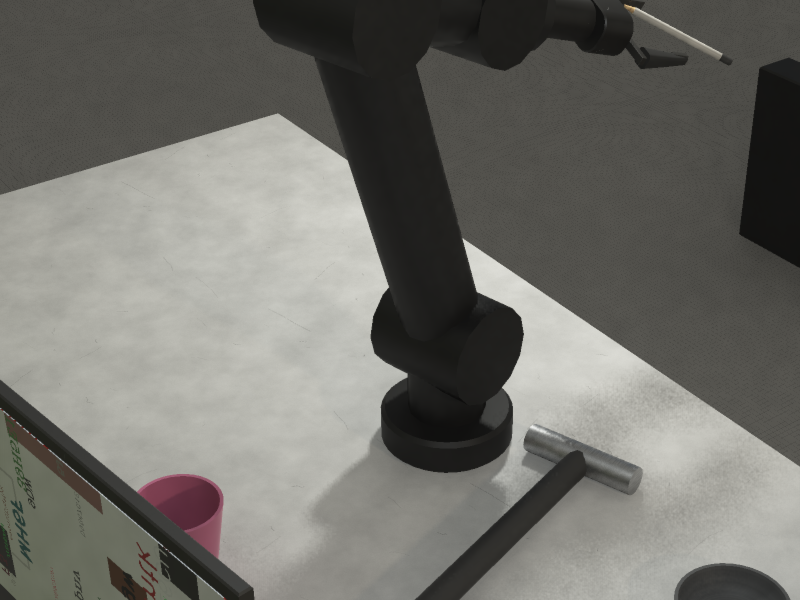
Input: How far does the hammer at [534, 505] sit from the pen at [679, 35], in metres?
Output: Approx. 0.49 m
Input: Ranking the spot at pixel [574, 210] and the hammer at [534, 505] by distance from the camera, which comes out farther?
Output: The spot at pixel [574, 210]
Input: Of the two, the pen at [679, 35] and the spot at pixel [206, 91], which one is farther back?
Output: The spot at pixel [206, 91]
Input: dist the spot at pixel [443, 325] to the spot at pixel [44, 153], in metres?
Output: Approx. 2.95 m
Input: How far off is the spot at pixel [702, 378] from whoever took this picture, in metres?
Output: Approx. 3.12 m
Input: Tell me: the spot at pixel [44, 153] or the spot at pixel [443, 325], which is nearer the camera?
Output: The spot at pixel [443, 325]
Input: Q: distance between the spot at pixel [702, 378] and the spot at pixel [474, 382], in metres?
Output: Approx. 1.88 m
